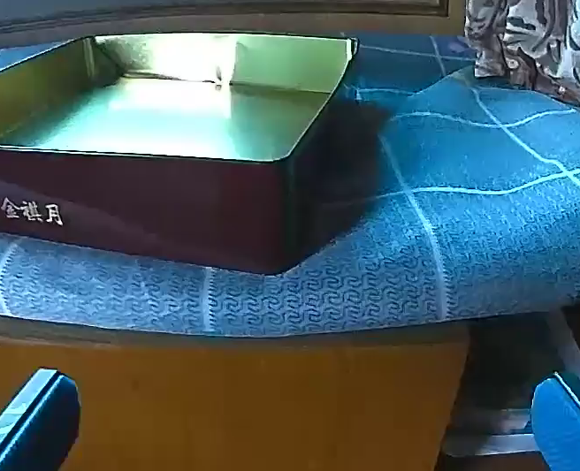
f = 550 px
Input: Looking at this photo, what's the depth of the point at [444, 71]?
Output: about 54.5 centimetres
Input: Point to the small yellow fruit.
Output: No small yellow fruit in view, so I can't say.
Input: Where in the image do you see a dark red tin box, and how far from the camera (in centimetres)?
Output: [97, 206], 25.3 centimetres
